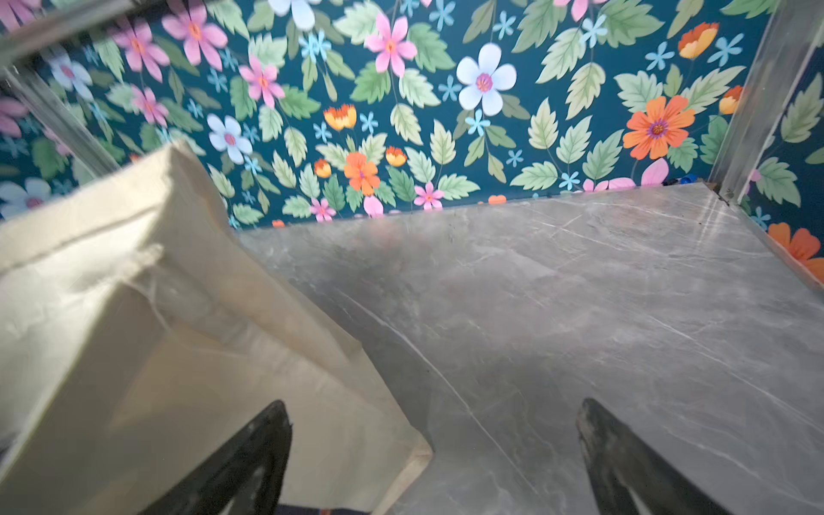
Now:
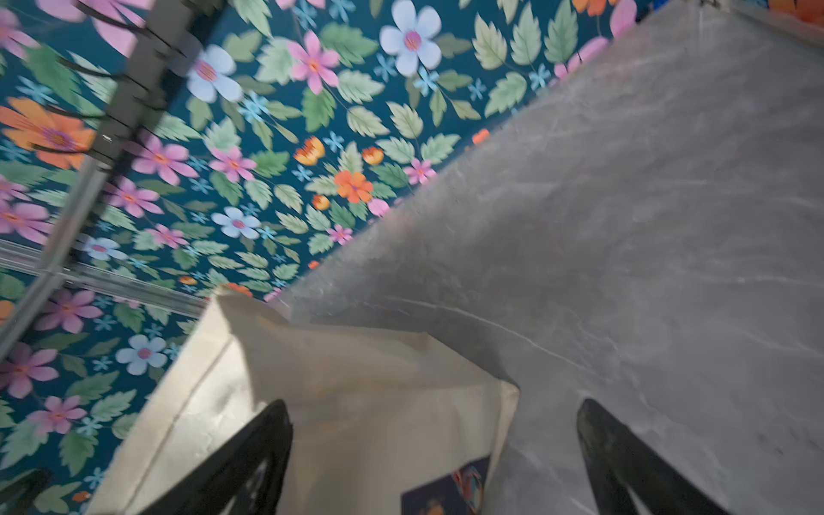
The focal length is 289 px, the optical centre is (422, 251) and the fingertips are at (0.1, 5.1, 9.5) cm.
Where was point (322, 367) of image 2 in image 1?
[248, 280]
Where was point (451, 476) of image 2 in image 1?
[319, 510]
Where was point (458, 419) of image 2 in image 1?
[361, 445]
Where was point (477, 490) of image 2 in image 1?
out of view
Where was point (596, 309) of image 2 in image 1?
[548, 406]
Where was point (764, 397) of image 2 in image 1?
out of view
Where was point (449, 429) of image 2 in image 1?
[346, 450]
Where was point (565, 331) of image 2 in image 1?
[507, 413]
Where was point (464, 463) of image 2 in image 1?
[338, 506]
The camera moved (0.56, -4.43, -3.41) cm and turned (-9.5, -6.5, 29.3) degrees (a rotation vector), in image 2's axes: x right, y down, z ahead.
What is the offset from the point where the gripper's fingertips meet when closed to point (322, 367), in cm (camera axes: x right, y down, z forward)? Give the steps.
Match in image 1: (248, 280)
Lens distortion: small, but non-square pixels can throw off triangulation
Depth by eye: about 19.6 cm
Right of the camera: about -6.8 cm
Down from the camera: about 7.4 cm
From the fingertips = (right, down, depth) - fingertips = (-6.8, 7.4, 19.6) - (0.1, 5.1, 9.5) = (-6.9, 2.3, 10.1) cm
Is that point where the fingertips would close? no
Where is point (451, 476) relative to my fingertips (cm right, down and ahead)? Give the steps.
Match in image 1: (319, 510)
Lens distortion: small, but non-square pixels can throw off triangulation
Depth by eye: about 23.1 cm
Right of the camera: about 2.3 cm
Down from the camera: about 16.8 cm
From the fingertips = (right, down, depth) - fingertips = (2.3, 16.8, 23.1) - (0.1, 5.1, 9.5) = (2.2, 11.7, 13.6) cm
Is that point where the fingertips would close? no
